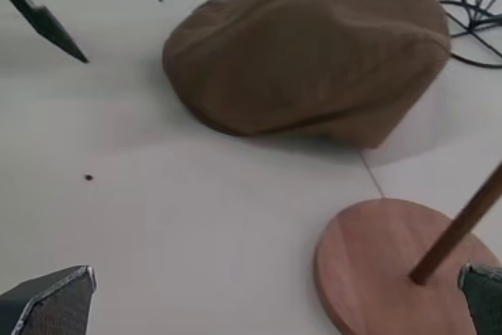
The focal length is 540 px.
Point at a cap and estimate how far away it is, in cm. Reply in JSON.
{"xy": [316, 48], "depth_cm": 40.6}
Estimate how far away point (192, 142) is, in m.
0.425
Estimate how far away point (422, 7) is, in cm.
44.5
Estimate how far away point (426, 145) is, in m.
0.472
